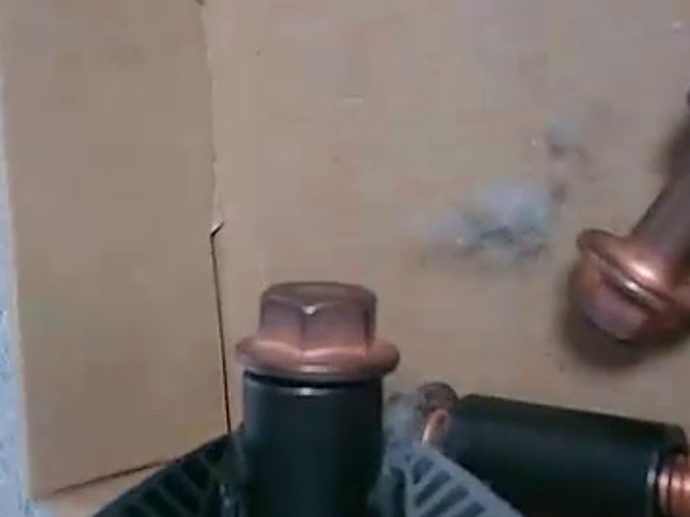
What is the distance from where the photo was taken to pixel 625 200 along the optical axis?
0.133 meters

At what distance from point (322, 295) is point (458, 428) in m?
0.039

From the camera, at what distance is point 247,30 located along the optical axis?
17.4 cm

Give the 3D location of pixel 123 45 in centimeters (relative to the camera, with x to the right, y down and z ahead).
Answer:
(-4.2, -4.0, 16.5)

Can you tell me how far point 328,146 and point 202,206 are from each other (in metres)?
0.034

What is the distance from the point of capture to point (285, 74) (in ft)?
0.554

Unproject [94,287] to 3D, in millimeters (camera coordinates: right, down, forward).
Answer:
(-47, 5, 162)

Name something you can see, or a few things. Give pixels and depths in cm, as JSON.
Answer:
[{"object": "copper bolt", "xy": [316, 334], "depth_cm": 11.5}]

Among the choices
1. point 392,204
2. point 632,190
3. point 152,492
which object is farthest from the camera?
point 392,204

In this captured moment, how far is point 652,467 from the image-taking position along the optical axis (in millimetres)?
123

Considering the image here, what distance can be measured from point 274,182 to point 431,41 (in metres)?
0.043

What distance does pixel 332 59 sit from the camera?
16.2cm

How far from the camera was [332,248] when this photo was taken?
167 mm

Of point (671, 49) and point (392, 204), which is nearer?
point (671, 49)

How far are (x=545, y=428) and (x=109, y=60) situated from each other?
10.1 centimetres

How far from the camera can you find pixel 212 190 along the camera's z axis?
18.5 cm

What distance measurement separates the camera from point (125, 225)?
167 millimetres

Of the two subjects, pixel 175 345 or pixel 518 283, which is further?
pixel 175 345
